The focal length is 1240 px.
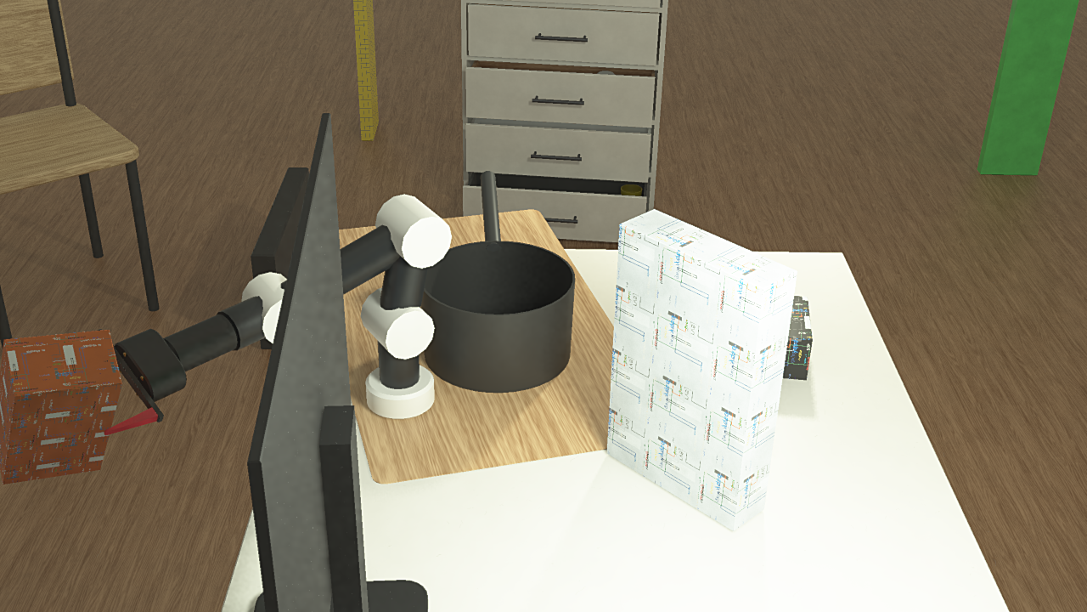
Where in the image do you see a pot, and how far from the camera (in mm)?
(498, 290), 1711 mm

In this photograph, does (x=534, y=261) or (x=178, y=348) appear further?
(x=534, y=261)

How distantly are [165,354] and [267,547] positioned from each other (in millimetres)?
664

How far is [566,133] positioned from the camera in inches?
141.65

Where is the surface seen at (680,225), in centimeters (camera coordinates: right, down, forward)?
(14.5, -8.5, 130.8)

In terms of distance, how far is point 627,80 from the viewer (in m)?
3.511

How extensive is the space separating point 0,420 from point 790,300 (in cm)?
81.9

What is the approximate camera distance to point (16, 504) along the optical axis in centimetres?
261.1

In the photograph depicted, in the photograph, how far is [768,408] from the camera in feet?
4.245

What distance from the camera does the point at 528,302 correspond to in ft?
5.612

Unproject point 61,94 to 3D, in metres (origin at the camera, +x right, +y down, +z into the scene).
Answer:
(-1.819, -0.796, 4.683)

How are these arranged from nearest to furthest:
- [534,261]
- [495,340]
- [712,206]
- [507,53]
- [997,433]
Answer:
1. [495,340]
2. [534,261]
3. [997,433]
4. [507,53]
5. [712,206]

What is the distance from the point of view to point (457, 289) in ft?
5.542

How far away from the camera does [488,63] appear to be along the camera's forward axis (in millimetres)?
3741

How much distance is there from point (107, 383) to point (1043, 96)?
3.589 meters

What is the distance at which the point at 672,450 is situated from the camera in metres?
1.372

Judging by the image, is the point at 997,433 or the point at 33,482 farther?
the point at 997,433

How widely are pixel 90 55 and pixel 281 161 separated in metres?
1.417
